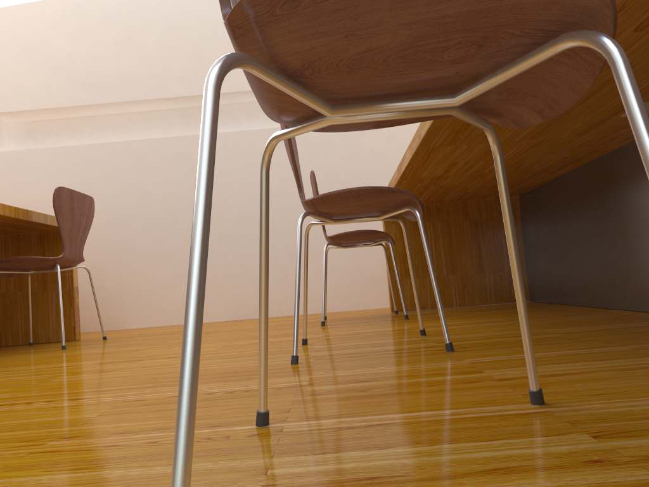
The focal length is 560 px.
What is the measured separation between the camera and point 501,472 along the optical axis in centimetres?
49

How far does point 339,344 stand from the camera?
1649 mm

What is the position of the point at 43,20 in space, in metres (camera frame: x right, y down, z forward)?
(-1.86, -1.47, 3.71)

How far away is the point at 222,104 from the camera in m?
3.87

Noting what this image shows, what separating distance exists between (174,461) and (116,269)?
346cm

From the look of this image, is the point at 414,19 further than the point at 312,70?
No

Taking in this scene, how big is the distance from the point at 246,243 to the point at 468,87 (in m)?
3.12

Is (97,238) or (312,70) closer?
(312,70)

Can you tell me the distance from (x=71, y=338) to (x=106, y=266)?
0.87 m

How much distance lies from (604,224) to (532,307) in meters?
0.58

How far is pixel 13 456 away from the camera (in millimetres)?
685

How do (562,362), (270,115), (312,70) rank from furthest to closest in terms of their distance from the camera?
(562,362) → (270,115) → (312,70)

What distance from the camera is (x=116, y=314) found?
3561 mm

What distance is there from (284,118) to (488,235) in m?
2.52

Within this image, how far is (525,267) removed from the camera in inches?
116

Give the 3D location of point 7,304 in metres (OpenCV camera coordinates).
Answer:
(-1.59, 0.30, 2.81)

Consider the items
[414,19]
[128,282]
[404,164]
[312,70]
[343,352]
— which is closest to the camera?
[414,19]

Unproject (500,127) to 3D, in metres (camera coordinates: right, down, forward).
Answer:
(0.47, -0.31, 1.52)

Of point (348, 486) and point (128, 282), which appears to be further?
point (128, 282)

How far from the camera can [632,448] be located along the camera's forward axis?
0.53 metres

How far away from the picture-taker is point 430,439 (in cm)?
61

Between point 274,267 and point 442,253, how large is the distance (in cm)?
112

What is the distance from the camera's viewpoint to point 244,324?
2960 millimetres
